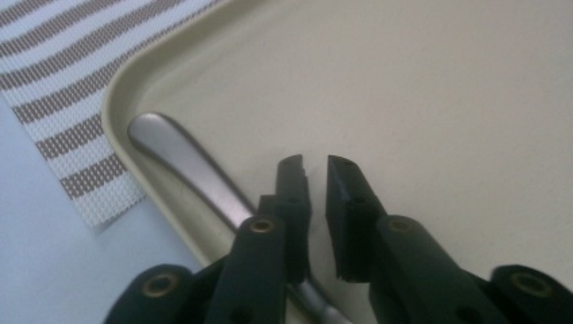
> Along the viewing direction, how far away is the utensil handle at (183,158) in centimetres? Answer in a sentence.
I'd estimate 12.1 centimeters.
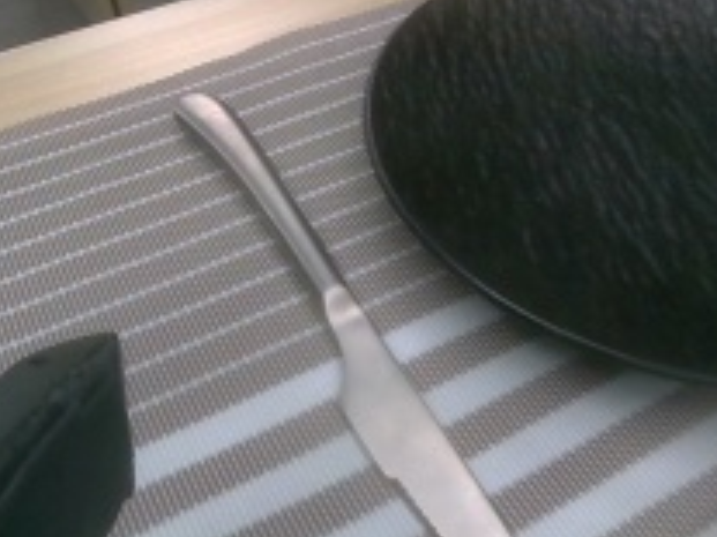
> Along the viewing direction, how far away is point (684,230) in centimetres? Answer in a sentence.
I'd estimate 23.4 centimeters.
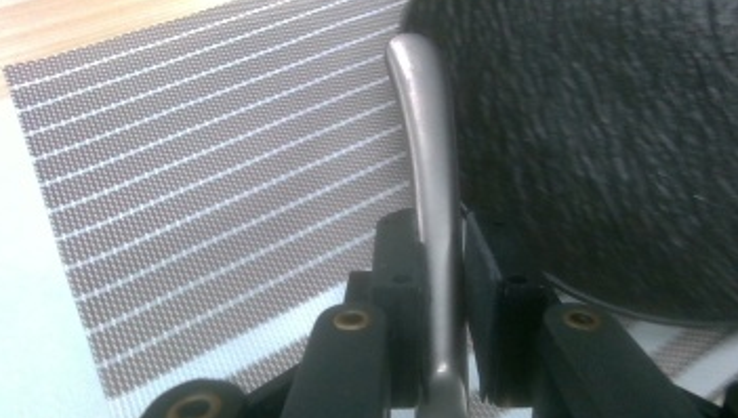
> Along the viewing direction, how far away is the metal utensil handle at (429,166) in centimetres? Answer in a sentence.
I'd estimate 10.6 centimeters.
